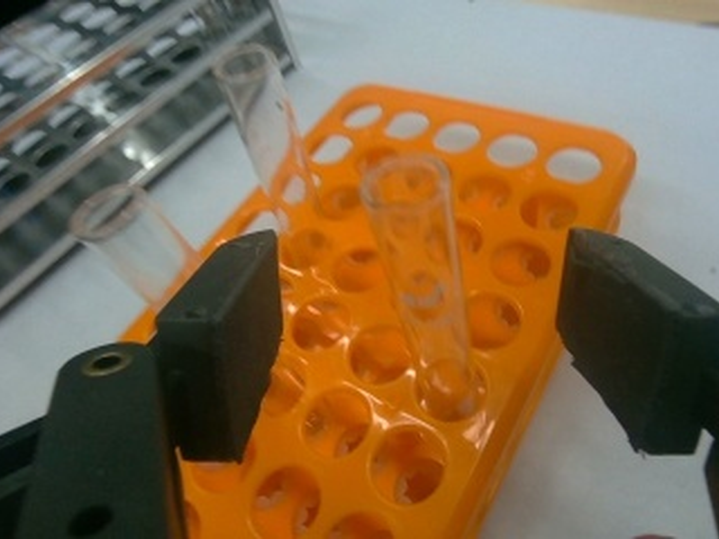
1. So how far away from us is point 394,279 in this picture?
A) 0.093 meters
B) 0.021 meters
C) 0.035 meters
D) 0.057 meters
A
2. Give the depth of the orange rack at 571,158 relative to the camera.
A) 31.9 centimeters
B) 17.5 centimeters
B
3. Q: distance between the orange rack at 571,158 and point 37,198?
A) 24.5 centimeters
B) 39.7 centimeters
A
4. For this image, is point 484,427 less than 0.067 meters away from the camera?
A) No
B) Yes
A
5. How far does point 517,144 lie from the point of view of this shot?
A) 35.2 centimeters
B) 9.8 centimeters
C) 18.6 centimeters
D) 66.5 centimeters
C
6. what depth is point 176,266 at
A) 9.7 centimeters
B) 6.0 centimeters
A
